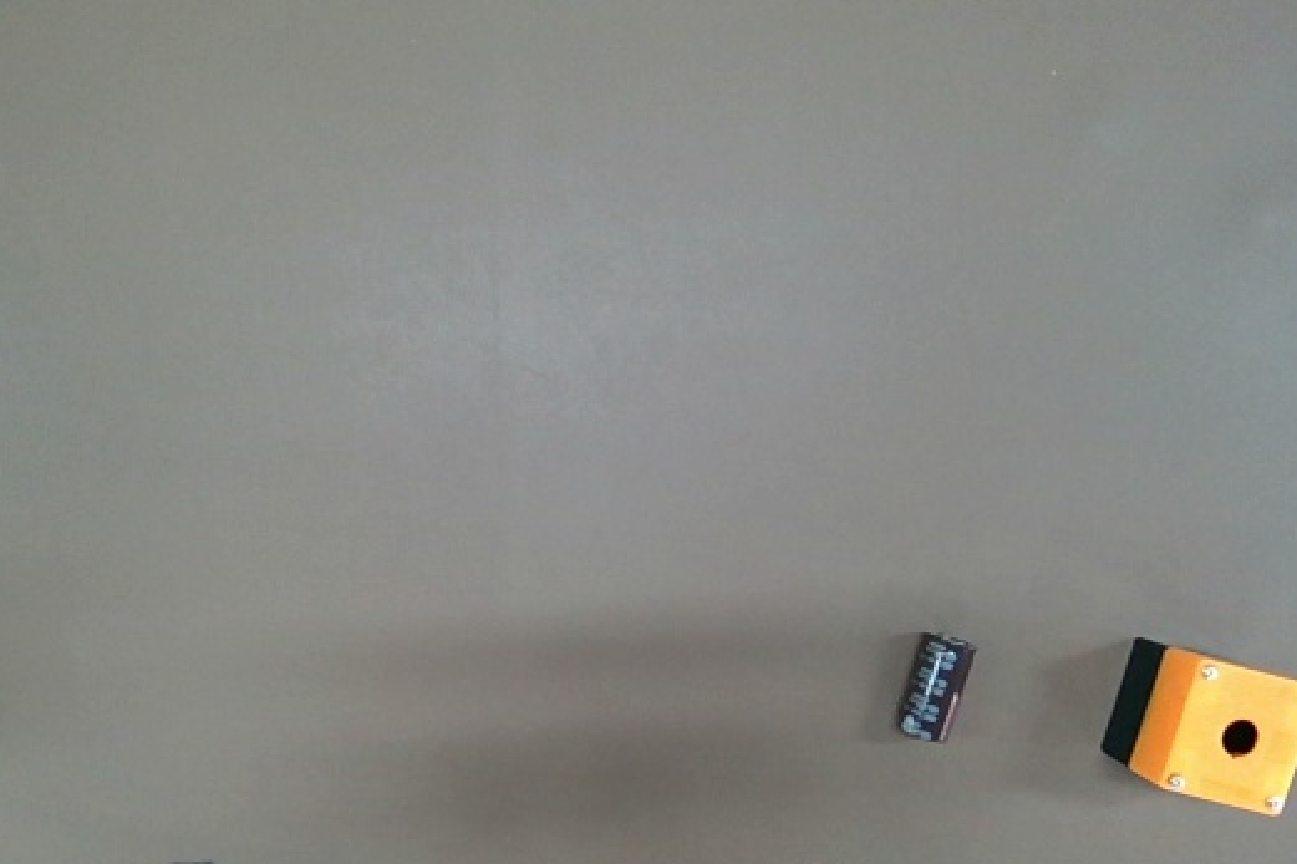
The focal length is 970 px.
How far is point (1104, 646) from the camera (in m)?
0.594
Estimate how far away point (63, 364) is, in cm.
57.6
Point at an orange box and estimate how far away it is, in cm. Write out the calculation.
Position in the image: (1211, 728)
Endpoints: (1191, 796), (1226, 664)
Size in the image = √((1226 − 1191)² + (796 − 664)²) = 137 px
True size ≈ 7.7 cm
Distance = focal length × true size / size in the image = 970 × 7.7 / 137 = 54.5 cm
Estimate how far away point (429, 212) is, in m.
0.566
